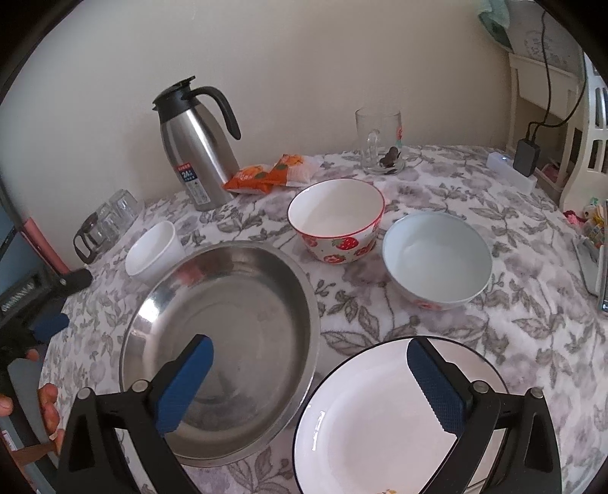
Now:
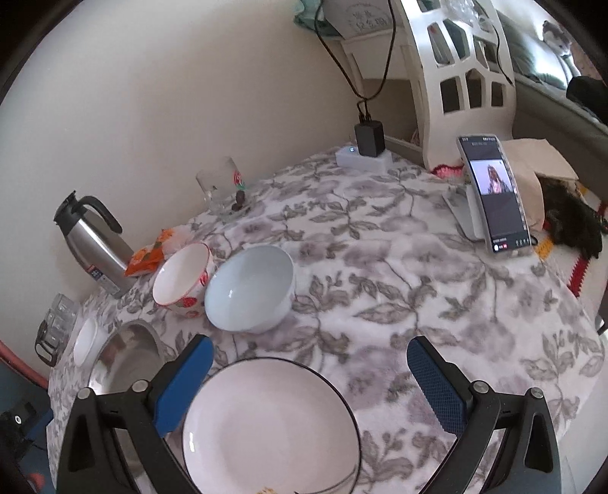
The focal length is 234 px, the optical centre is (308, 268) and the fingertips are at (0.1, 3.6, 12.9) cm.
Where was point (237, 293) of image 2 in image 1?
[409, 254]
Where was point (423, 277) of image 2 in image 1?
[559, 307]
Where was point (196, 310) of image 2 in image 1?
[345, 256]
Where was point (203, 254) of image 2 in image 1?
[372, 196]
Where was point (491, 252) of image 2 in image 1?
[599, 308]
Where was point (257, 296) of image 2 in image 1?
[438, 267]
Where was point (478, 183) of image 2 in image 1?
out of view
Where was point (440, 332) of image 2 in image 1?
[563, 360]
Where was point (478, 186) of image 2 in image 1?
out of view
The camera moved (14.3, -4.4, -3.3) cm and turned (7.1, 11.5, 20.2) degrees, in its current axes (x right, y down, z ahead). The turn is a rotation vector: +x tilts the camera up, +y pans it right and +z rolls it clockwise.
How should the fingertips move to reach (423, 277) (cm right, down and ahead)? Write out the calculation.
Match in image 1: (559, 307)
Lens distortion: too large to triangulate
Depth ~ 24.6 cm
Right of the camera ~ 13.2 cm
Down from the camera ~ 1.1 cm
Offset = (right, down, depth) - fingertips = (13.2, 1.1, 24.6) - (0.1, 3.6, 12.9) = (13.1, -2.5, 11.7) cm
Between the fingers? no
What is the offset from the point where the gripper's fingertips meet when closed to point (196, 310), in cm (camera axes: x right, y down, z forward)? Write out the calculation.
Match in image 1: (345, 256)
Lens distortion: too large to triangulate
Depth ~ 29.3 cm
Right of the camera ~ -15.4 cm
Down from the camera ~ 5.9 cm
Offset = (right, down, depth) - fingertips = (-15.4, 5.9, 29.3) - (0.1, 3.6, 12.9) = (-15.5, 2.3, 16.4) cm
Between the fingers? no
